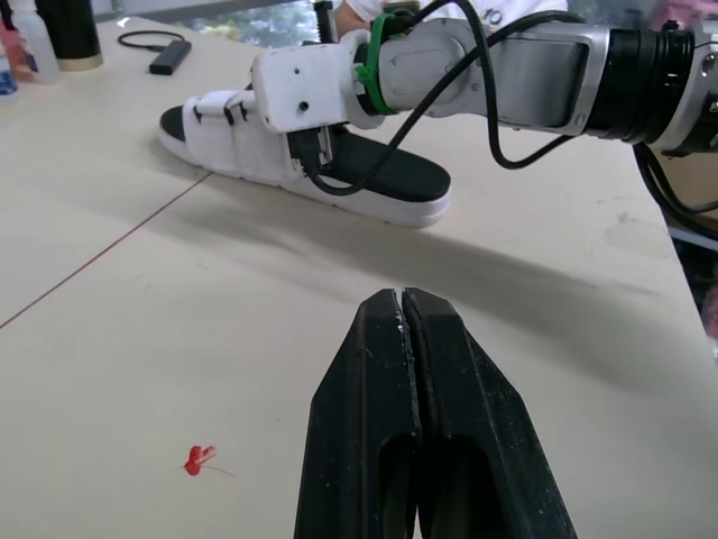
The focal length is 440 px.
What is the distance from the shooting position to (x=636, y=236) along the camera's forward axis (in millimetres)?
381

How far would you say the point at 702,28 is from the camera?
21.5 cm

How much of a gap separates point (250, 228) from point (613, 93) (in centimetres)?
23.7

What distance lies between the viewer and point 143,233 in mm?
300

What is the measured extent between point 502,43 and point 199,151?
24.3 centimetres

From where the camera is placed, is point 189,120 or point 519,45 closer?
point 519,45

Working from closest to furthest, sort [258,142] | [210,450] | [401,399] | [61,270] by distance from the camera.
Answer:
[401,399], [210,450], [61,270], [258,142]

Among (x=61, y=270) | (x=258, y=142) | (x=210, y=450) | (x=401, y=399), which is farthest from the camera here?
(x=258, y=142)

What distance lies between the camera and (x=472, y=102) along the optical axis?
259 mm

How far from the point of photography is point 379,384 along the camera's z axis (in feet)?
0.211

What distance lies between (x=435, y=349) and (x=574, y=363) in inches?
8.88

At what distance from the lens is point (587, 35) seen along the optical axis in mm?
223

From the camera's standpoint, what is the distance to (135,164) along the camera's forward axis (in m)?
0.363

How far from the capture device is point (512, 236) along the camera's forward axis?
354 mm

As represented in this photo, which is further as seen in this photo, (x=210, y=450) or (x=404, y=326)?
(x=210, y=450)

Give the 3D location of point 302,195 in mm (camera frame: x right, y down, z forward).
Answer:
(-46, -59, 356)

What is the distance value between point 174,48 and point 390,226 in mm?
426

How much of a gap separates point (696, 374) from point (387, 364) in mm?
287

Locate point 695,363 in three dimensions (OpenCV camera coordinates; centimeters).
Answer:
(21.1, 5.9, 27.3)

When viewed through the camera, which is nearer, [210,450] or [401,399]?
[401,399]

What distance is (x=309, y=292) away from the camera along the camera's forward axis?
0.276 meters

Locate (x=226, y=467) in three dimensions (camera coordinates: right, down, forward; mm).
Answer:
(-56, 83, 185)

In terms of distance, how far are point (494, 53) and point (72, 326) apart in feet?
0.891
